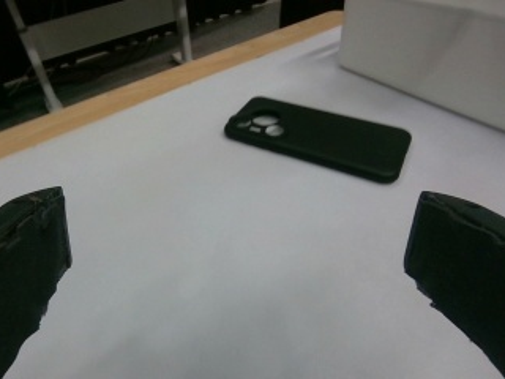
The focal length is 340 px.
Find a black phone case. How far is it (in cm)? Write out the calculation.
Location: (319, 138)
Opposite edges: (239, 111), (402, 159)
Size in pixels = √((402 − 239)² + (159 − 111)²) = 170 px
Physical size ≈ 15.9 cm
Depth = focal length × physical size / size in pixels = 340 × 15.9 / 170 = 31.8 cm
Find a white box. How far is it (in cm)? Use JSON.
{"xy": [447, 54], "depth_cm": 32.3}
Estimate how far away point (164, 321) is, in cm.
21.4
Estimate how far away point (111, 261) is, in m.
0.249
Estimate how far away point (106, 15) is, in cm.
158.9
